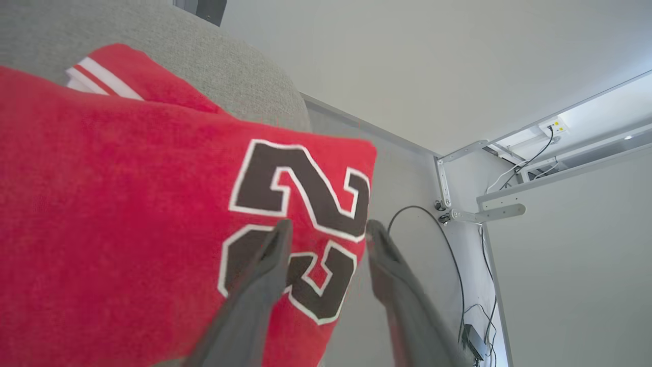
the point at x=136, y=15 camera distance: 0.210 metres
